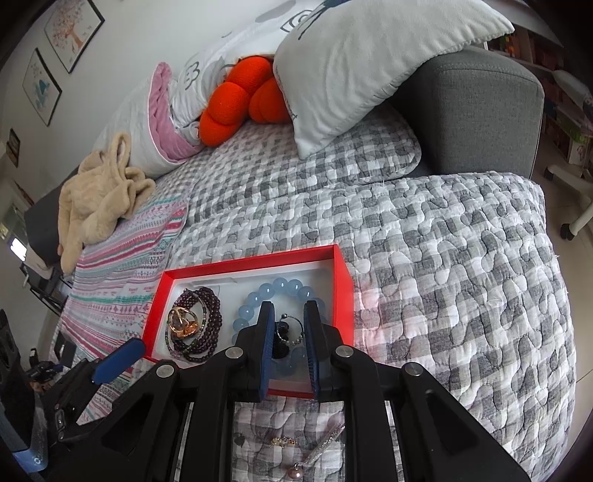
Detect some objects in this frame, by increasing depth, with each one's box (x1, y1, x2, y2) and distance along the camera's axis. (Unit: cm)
gold ring: [271, 436, 297, 448]; 12.8 cm
red box: [142, 245, 354, 398]; 12.9 cm
light blue bead bracelet: [233, 277, 325, 332]; 15.6 cm
gold ring: [168, 306, 200, 339]; 18.7 cm
striped pink blanket: [56, 150, 210, 423]; 45.4 cm
orange knot cushion: [199, 56, 291, 147]; 50.3 cm
white pillow: [93, 63, 204, 179]; 65.2 cm

